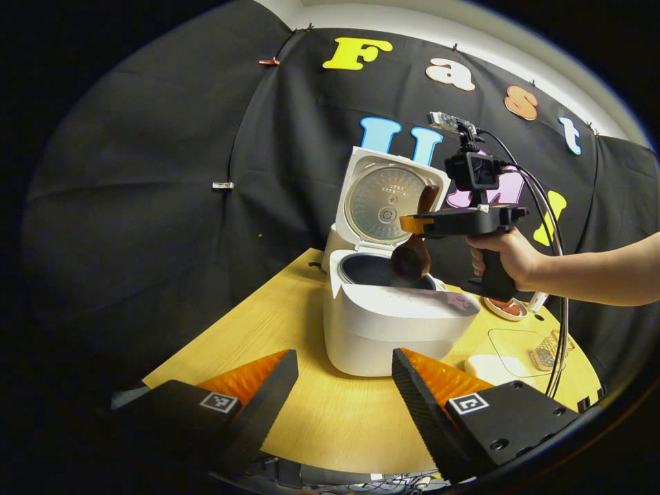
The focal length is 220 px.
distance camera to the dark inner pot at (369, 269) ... 482 millimetres
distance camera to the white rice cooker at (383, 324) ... 248 millimetres
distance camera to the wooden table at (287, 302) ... 499 millimetres
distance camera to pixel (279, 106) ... 729 millimetres
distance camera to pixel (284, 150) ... 804 millimetres
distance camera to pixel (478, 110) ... 578 millimetres
